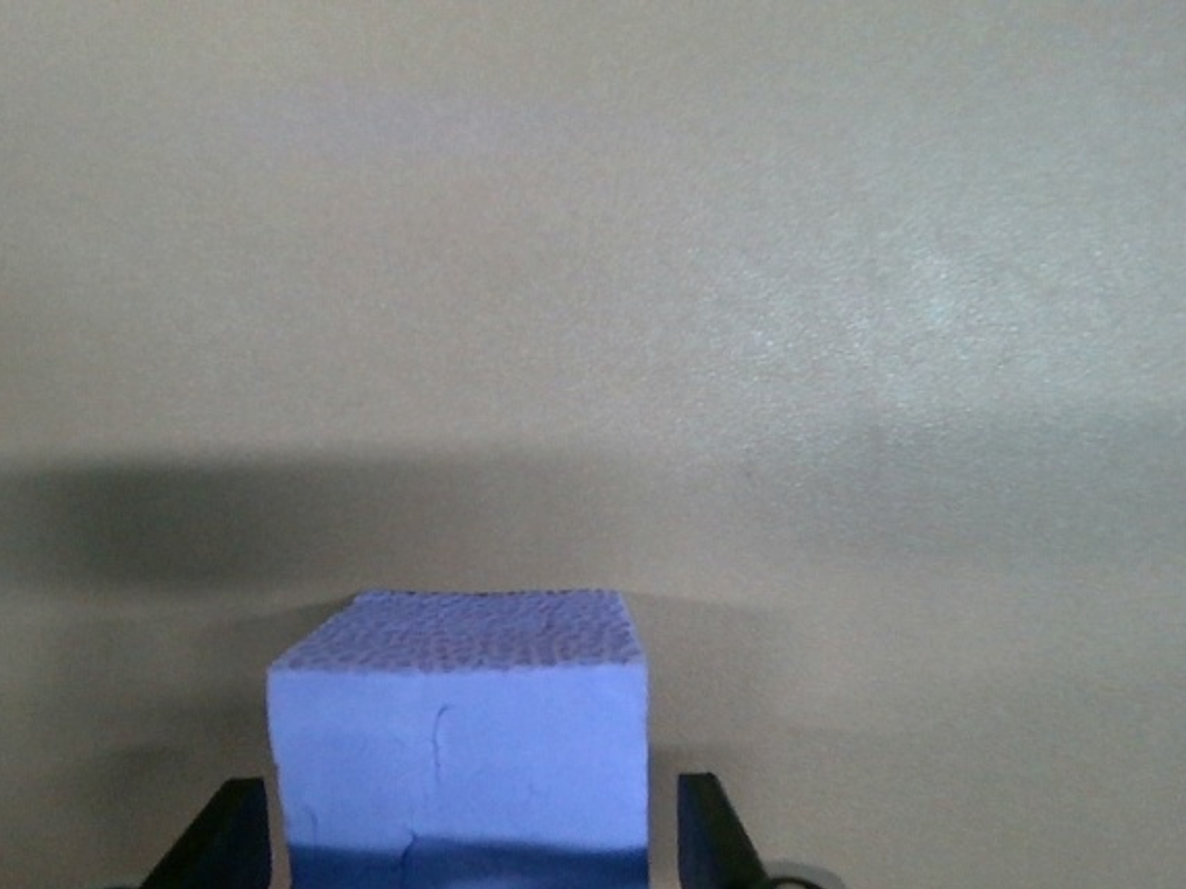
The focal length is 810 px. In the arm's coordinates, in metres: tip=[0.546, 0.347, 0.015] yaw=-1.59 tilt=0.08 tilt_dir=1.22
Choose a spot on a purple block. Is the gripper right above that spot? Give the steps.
Purple block: pixel (460, 782)
Where the gripper would land: (472, 794)
Error right in the picture ≈ 0.004 m
Error up in the picture ≈ 0.021 m
Picture right, in the arm's axes = (cos(yaw), sin(yaw)) = (cos(-1.59), sin(-1.59)) = (-0.019, -1.000)
Picture up, in the arm's axes = (-sin(yaw), cos(yaw)) = (1.000, -0.019)
Move = error right × picture right + error up × picture up = 0.004 × (-0.019, -1.000) + 0.021 × (1.000, -0.019) = (0.021, -0.004) m
Target = tip + move = (0.546, 0.347) + (0.021, -0.004) = (0.567, 0.343) m
Distance to move = √(0.021² + (-0.004)²) = 0.021 m
Lined up (within 0.02 m)? 0.021 ≥ 0.02, so no
